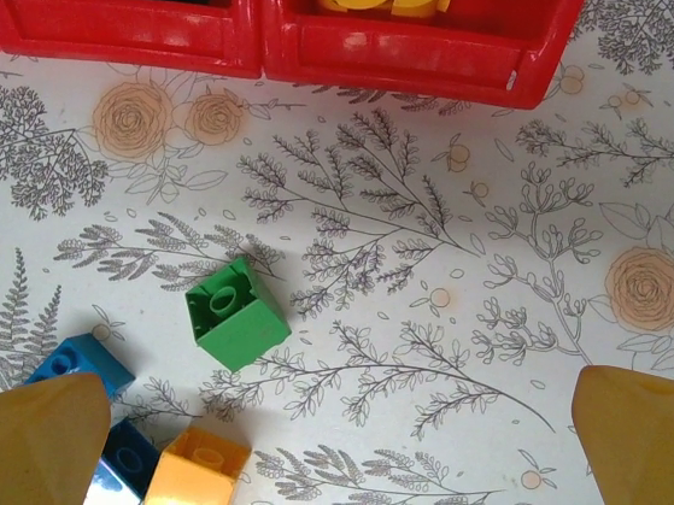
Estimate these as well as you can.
Horizontally, is the gripper on the left of the studded blue brick @ (80, 353)?
A. No B. Yes
=> A
In this photo, is the green brick @ (238, 318) on the right or the left side of the gripper?
A. right B. left
=> B
